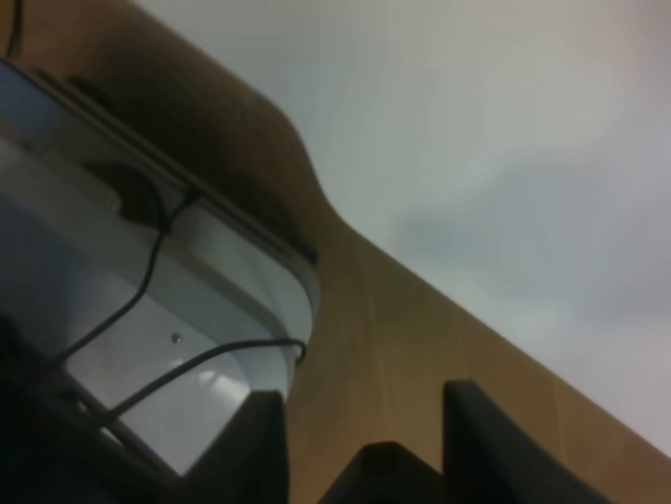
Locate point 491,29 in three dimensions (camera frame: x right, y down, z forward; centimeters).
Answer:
(6.7, -9.5, 26.9)

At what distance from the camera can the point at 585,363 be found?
0.294 meters

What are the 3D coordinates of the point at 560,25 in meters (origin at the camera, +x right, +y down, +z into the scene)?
(0.094, -0.095, 0.264)

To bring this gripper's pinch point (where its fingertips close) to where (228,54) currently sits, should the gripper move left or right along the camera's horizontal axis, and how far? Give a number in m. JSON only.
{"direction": "left", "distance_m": 0.051}

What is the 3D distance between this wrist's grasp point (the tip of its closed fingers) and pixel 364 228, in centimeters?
17.7

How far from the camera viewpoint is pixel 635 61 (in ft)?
0.859

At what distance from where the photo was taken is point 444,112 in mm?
278

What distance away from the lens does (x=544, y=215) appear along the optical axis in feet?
0.926

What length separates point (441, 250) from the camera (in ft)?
0.950

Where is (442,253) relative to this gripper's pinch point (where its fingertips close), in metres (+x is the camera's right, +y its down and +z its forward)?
(0.046, -0.032, 0.170)

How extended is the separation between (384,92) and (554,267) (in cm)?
10.9

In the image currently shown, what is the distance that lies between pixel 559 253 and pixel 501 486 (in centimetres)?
22.2

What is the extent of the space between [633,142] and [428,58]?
0.308 ft

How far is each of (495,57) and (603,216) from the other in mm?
84

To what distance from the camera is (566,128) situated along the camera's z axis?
271 millimetres

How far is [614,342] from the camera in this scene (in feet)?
0.952

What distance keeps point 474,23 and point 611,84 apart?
62 millimetres

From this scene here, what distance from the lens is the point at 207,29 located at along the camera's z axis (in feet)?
0.917

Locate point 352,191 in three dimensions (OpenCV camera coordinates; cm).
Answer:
(0.9, -2.9, 28.7)

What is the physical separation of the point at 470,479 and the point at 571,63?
0.747 ft

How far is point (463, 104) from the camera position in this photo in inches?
10.87
